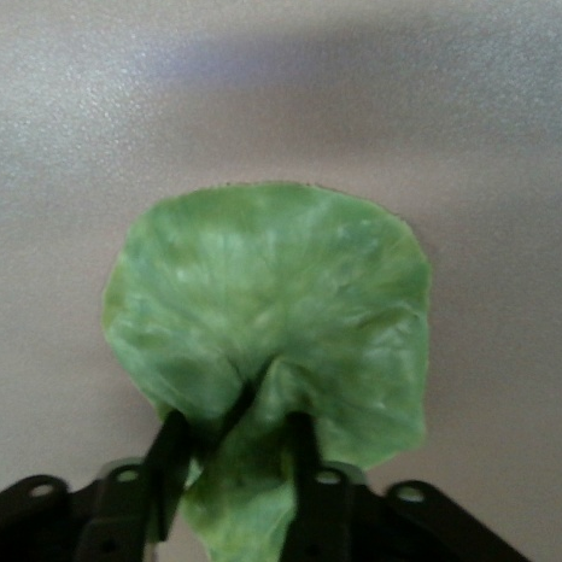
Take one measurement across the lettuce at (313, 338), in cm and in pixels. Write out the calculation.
True span ≈ 9.1 cm
Opposite edges: (155, 408), (427, 289)
Apparent span = √((427 − 155)² + (408 − 289)²) = 297 px
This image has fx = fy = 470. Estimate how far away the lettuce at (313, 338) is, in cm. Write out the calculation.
Depth = focal length × true span / apparent span = 470 × 9.1 / 297 = 14.4 cm
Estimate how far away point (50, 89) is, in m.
0.123
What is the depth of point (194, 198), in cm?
13.1
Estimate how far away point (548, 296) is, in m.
0.142
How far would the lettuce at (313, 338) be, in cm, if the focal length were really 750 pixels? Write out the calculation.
Depth = focal length × true span / apparent span = 750 × 9.1 / 297 = 23.0 cm
